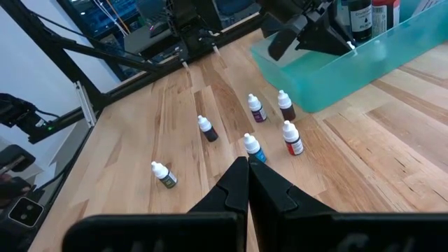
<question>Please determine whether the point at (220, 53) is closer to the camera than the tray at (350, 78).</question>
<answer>No</answer>
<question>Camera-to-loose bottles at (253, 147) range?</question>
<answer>Measured from the camera, the loose bottles at (253, 147) are 27.7 centimetres away.</answer>
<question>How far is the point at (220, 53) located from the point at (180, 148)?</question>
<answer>The vector from the point at (220, 53) to the point at (180, 148) has a length of 39.0 centimetres.</answer>
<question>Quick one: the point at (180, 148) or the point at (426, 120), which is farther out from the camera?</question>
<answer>When the point at (426, 120) and the point at (180, 148) are compared by camera distance, the farther is the point at (180, 148).</answer>
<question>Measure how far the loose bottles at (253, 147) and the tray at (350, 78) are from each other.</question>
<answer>Measured in 3D, the distance from the loose bottles at (253, 147) to the tray at (350, 78) is 16.5 centimetres.</answer>
